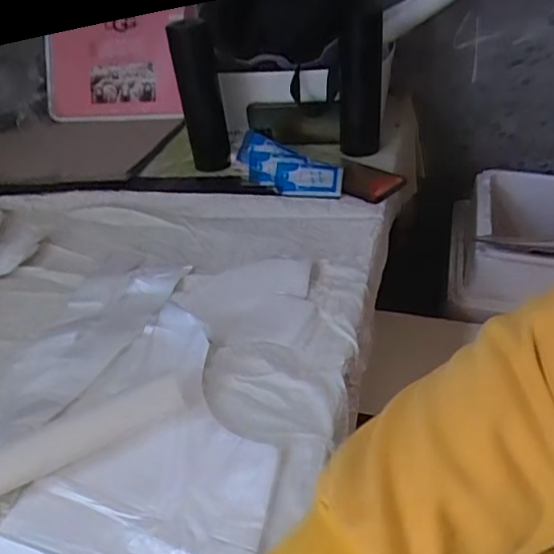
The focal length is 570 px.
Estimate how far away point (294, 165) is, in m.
0.833
